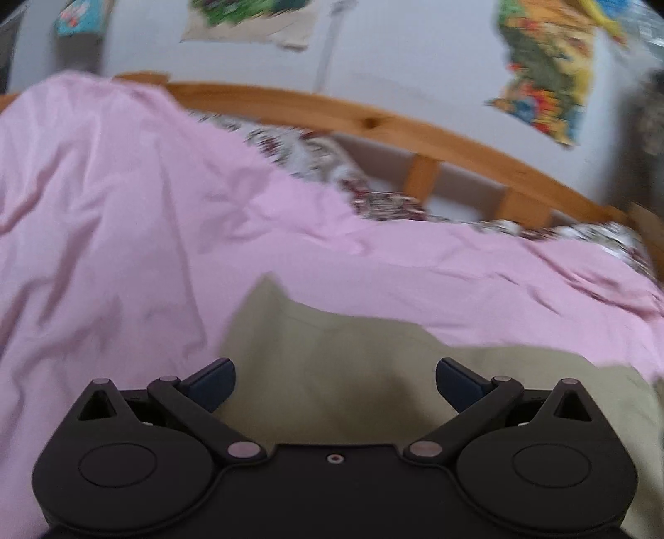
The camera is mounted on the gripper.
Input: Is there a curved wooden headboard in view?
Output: Yes.
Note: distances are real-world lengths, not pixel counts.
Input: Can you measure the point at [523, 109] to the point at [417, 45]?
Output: Approx. 24.4 cm.
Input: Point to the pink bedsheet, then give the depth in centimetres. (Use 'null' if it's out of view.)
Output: [124, 232], 19.6 cm
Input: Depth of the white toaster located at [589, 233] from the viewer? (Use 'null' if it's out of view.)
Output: null
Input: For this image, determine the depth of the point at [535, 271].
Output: Approx. 38.9 cm.
